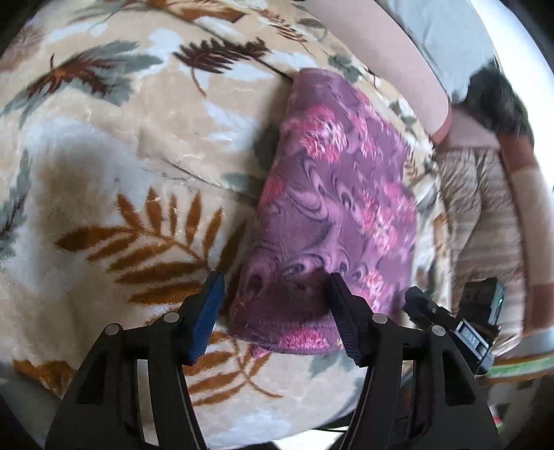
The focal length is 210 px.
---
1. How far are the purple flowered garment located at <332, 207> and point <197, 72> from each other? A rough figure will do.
Approx. 18cm
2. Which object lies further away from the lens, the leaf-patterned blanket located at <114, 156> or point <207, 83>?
Point <207, 83>
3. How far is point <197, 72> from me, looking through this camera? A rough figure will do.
Approx. 16cm
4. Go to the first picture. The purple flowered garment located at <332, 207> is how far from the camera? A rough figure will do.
Approx. 14cm
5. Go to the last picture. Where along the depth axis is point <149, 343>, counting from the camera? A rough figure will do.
Approx. 6cm
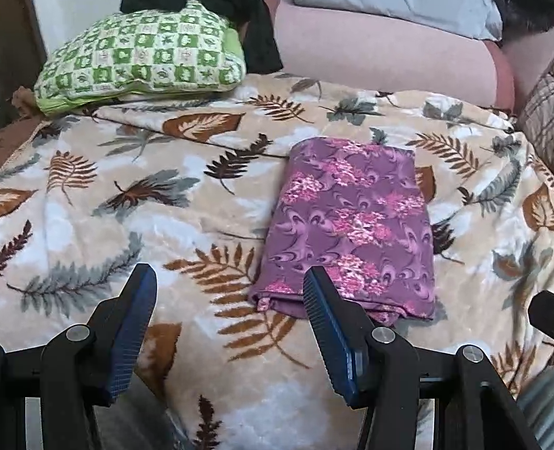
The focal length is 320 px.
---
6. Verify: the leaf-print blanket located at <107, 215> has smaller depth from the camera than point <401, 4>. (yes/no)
Yes
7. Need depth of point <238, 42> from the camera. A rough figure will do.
Approx. 70cm
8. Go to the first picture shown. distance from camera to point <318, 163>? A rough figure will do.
Approx. 14cm
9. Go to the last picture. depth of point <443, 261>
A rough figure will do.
Approx. 41cm
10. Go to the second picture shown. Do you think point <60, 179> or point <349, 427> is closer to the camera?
Point <349, 427>
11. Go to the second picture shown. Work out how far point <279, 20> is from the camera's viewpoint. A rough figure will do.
Approx. 70cm
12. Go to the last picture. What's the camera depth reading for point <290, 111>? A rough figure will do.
Approx. 65cm
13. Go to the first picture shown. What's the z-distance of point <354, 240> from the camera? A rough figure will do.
Approx. 15cm
